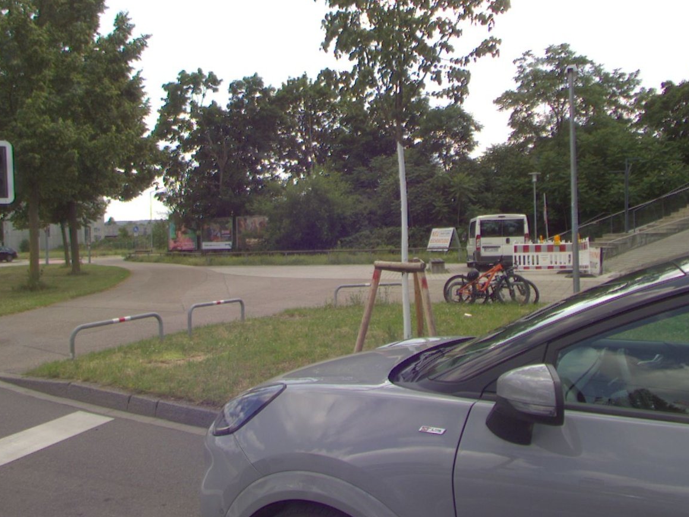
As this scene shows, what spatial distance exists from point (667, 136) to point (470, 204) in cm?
1423

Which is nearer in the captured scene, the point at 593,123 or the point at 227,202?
the point at 593,123

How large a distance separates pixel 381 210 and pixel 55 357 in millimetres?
38838

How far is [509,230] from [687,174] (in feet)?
66.2

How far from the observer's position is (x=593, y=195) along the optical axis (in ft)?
135

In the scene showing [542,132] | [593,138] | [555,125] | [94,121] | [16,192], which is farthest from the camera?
[555,125]

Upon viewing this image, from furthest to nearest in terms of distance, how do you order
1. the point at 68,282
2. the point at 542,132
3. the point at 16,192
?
the point at 542,132, the point at 68,282, the point at 16,192

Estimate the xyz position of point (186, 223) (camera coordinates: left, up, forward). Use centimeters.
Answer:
(1441, 308, 5244)

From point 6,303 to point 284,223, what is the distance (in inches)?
1124

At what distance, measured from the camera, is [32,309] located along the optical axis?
1360 centimetres

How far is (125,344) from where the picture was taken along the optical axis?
8480mm

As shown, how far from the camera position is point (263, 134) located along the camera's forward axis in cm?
5153

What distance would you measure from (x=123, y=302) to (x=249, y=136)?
38838mm

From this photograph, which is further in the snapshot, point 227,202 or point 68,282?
point 227,202

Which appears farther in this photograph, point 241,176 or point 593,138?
point 241,176

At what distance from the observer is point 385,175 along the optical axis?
5020 cm

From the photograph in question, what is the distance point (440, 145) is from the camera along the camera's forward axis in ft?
160

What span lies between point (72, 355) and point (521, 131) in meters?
44.0

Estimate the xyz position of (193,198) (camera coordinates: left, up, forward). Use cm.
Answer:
(1330, 508, 5077)

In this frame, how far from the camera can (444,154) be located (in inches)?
2034

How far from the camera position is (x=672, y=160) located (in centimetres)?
3892

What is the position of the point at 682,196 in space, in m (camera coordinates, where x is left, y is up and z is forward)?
(-22.55, 3.98, 40.18)

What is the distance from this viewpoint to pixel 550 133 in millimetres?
46574
